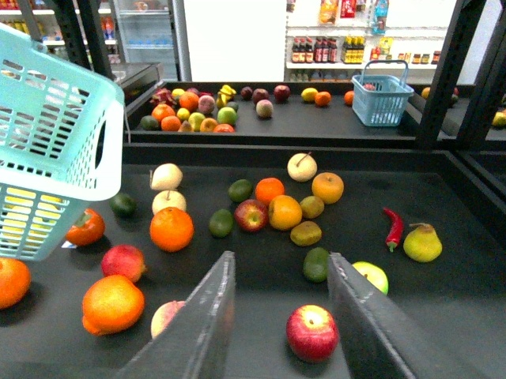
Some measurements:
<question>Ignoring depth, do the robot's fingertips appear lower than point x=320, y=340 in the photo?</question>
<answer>no</answer>
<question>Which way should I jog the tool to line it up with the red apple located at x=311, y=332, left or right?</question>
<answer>right</answer>
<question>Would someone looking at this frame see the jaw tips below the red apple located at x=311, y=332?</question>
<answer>no</answer>
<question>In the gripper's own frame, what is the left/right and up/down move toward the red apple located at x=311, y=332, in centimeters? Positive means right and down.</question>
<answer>[8.1, 35.5]</answer>
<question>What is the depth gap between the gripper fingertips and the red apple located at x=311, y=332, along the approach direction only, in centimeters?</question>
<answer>23.4</answer>
